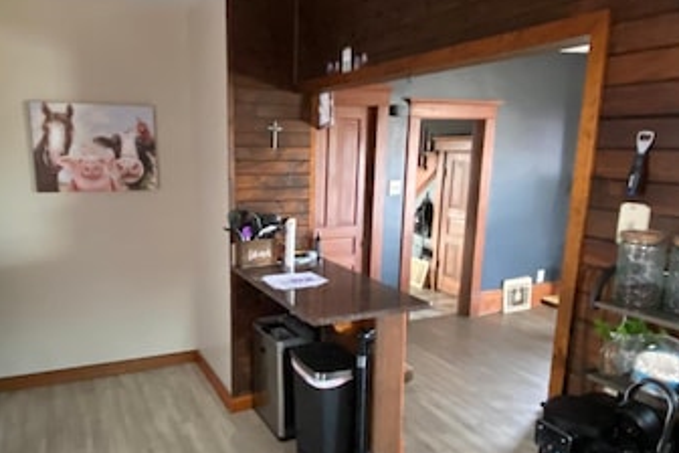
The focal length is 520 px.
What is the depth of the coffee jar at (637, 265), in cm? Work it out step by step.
Edges: (645, 229), (637, 309)
Real span ≈ 20.7 cm
Apparent span = √((645 − 637)² + (309 − 229)²) = 80 px
Distance from the camera = focal length × real span / apparent span = 520 × 20.7 / 80 = 134.6 cm
